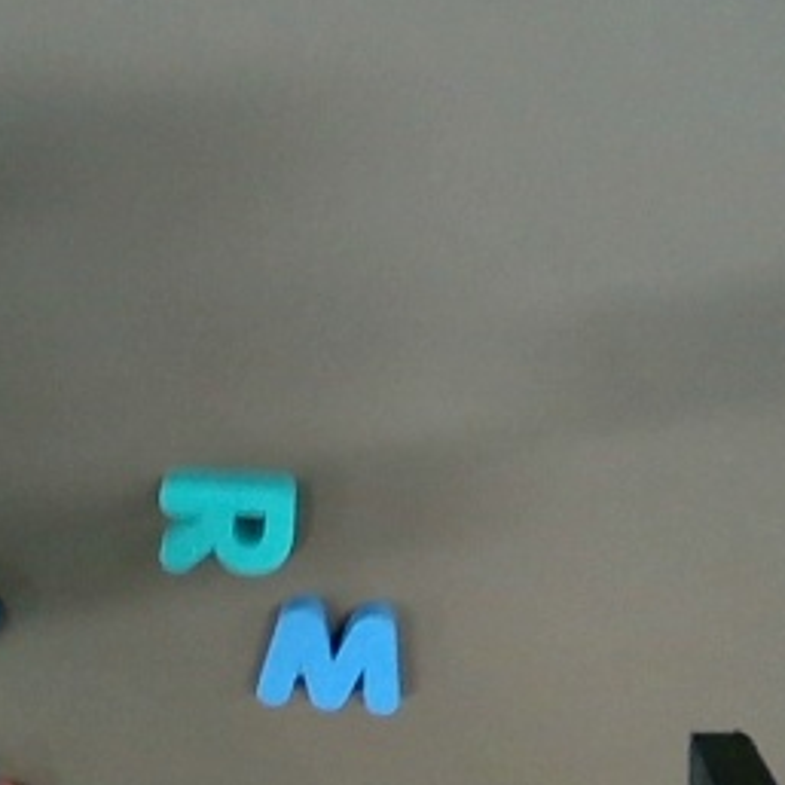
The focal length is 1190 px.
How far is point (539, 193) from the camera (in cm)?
27.9
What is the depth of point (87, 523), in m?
0.306
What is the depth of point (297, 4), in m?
0.263
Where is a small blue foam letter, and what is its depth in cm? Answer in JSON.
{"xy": [303, 652], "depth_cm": 31.4}
